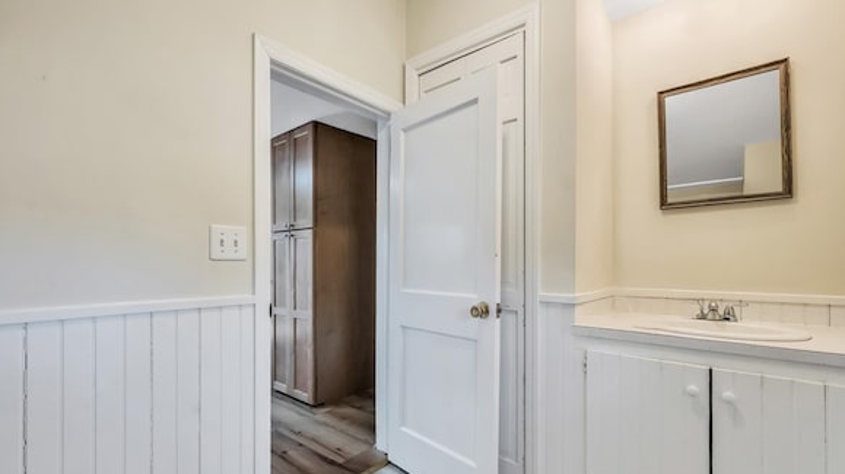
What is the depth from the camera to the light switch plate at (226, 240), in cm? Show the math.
Opposite edges: (209, 243), (247, 243)
Actual span across the line of sight ≈ 13.9 cm
Apparent span = 247 - 209 = 38 px
Focal length ≈ 360 px
Depth = focal length * actual span / apparent span = 360 * 13.9 / 38 = 131.7 cm
